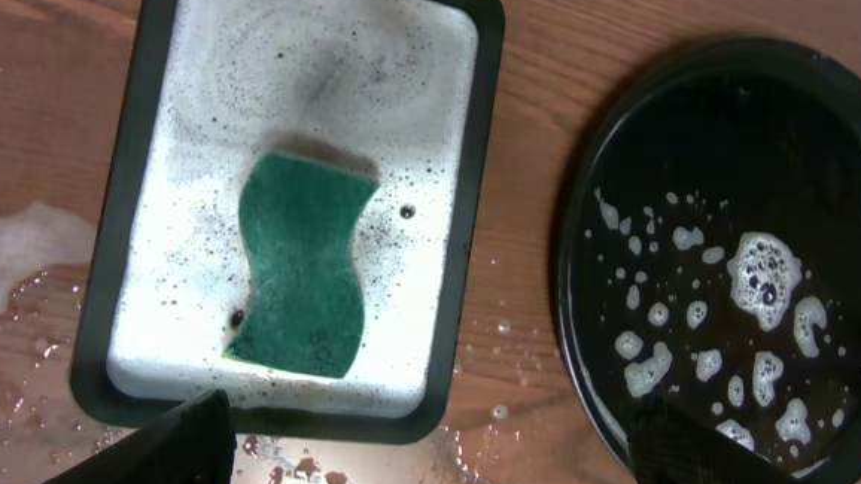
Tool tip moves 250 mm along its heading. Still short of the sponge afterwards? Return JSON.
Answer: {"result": false}
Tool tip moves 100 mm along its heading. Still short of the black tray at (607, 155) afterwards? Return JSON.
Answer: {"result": true}
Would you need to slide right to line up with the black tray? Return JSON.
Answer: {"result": true}
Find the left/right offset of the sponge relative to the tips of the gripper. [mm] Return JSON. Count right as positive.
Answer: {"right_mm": -68}
